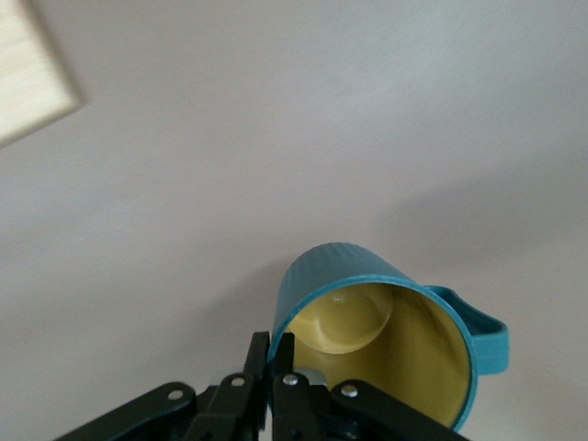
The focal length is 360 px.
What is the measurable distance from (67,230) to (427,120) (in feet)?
1.170

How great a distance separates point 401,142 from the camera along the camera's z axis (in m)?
0.325

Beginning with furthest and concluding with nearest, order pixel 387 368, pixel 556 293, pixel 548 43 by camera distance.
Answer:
pixel 556 293 → pixel 548 43 → pixel 387 368

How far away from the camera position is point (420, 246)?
0.342m

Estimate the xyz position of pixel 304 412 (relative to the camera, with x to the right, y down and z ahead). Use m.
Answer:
(0.002, 0.051, 0.095)

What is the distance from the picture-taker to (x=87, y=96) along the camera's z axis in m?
0.321

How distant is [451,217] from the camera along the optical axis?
337 mm

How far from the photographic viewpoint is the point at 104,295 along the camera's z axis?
354mm

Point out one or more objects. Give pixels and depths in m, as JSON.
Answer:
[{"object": "cup", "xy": [377, 317], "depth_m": 0.216}]

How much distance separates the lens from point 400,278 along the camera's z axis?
0.139 metres

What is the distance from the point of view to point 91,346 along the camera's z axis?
1.193 feet

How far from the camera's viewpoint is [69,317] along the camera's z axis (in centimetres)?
35.8

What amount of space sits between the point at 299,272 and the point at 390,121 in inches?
8.00

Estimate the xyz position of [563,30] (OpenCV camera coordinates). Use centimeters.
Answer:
(23.3, -16.7, 30.7)

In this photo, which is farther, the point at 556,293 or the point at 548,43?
the point at 556,293

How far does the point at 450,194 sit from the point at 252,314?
224mm

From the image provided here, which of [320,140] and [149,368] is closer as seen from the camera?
[320,140]

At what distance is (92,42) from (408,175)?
1.015 ft
